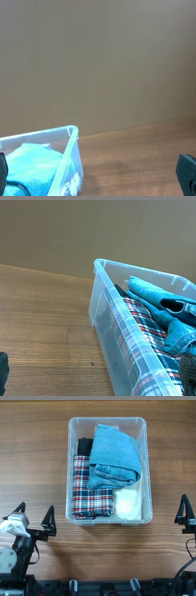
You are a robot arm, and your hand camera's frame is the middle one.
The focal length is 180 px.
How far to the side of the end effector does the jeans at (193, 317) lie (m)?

0.147 right

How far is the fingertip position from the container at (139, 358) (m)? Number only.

0.111

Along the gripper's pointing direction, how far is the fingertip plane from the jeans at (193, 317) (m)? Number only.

0.153

